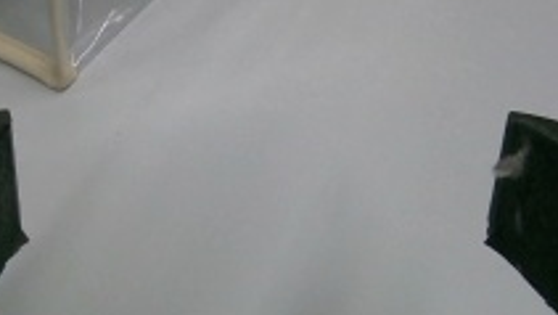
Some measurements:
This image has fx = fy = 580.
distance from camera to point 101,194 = 21 cm
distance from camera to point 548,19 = 31 cm
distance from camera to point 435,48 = 28 cm
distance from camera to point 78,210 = 20 cm
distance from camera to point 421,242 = 22 cm
